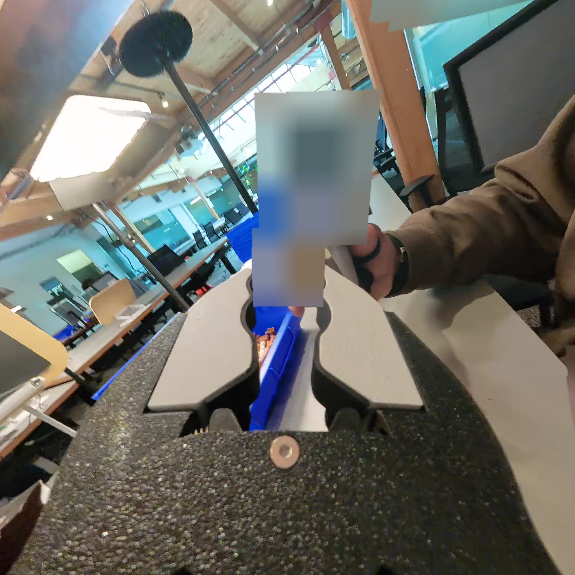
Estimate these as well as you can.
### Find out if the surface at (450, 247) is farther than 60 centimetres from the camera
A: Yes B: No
B: No

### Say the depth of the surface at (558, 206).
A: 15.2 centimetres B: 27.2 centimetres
B: 27.2 centimetres

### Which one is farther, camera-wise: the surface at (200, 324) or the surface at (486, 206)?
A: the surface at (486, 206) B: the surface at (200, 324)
A: the surface at (486, 206)

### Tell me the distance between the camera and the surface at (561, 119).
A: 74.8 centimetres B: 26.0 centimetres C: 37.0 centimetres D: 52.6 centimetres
B: 26.0 centimetres

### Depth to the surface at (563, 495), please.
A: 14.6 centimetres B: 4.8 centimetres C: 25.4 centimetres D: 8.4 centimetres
A: 14.6 centimetres

